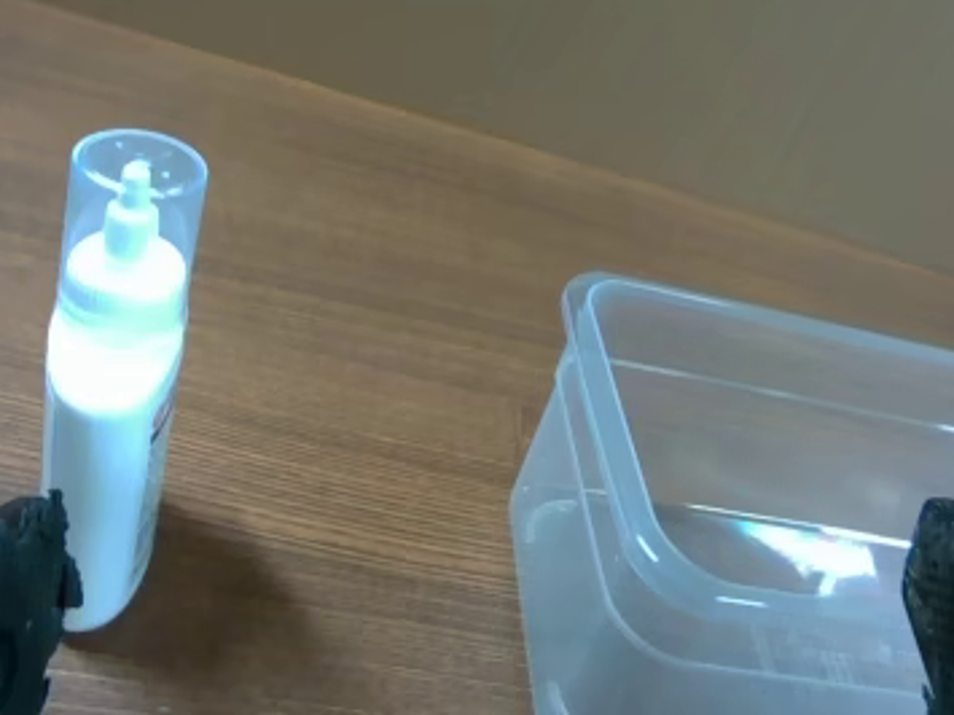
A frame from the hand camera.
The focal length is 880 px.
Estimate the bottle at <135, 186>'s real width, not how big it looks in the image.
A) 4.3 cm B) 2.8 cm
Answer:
B) 2.8 cm
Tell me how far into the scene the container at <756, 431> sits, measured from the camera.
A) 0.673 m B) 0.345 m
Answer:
B) 0.345 m
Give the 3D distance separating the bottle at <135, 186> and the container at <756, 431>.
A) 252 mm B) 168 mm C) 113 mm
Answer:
A) 252 mm
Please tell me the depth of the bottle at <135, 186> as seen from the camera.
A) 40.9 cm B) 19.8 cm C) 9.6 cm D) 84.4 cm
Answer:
B) 19.8 cm
